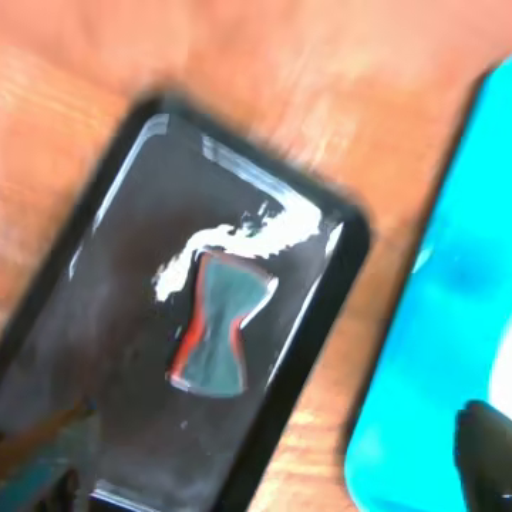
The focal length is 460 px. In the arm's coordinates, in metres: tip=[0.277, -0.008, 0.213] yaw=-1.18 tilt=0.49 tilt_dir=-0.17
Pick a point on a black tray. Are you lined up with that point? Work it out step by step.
Black tray: pixel (185, 184)
Going straight down, the gripper lands at: (185, 289)
Error right in the picture ≈ 0.000 m
Error up in the picture ≈ 0.074 m
Picture right, in the arm's axes = (cos(yaw), sin(yaw)) = (cos(-1.18), sin(-1.18)) = (0.381, -0.925)
Picture up, in the arm's axes = (-sin(yaw), cos(yaw)) = (0.925, 0.381)
Move = error right · picture right + error up · picture up = 0.000 · (0.381, -0.925) + 0.074 · (0.925, 0.381) = (0.068, 0.028) m
Target = tip + move = (0.277, -0.008) + (0.068, 0.028) = (0.345, 0.020) m
Distance to move = √(0.068² + 0.028²) = 0.074 m
Lined up (within 0.02 m)? 0.074 ≥ 0.02, so no
